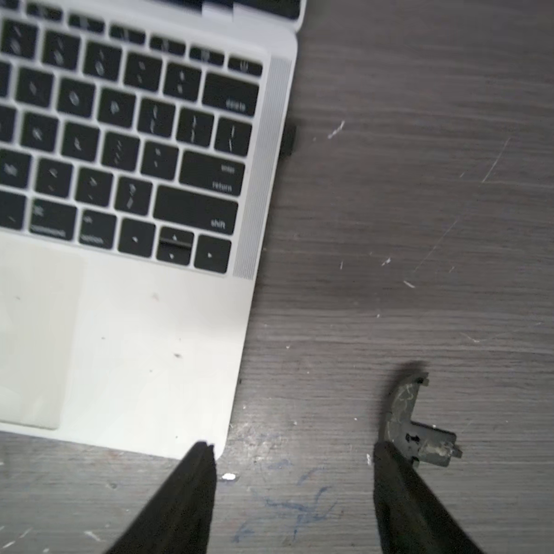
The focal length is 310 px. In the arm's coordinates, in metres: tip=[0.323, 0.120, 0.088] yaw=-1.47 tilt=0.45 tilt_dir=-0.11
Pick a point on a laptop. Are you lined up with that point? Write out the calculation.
Laptop: at (77, 128)
Spot straight below the gripper: (287, 373)
Error right in the image ≈ -0.100 m
Error up in the image ≈ 0.115 m
Image right, in the arm's axes = (cos(yaw), sin(yaw)) = (cos(-1.47), sin(-1.47)) = (0.101, -0.995)
Image up, in the arm's axes = (-sin(yaw), cos(yaw)) = (0.995, 0.101)
Move = error right × image right + error up × image up = -0.100 × (0.101, -0.995) + 0.115 × (0.995, 0.101) = (0.104, 0.111) m
Goal = tip + move = (0.323, 0.120) + (0.104, 0.111) = (0.427, 0.231) m
Length of the move = √(0.104² + 0.111²) = 0.152 m
Lined up (within 0.02 m)? 0.152 ≥ 0.02, so no
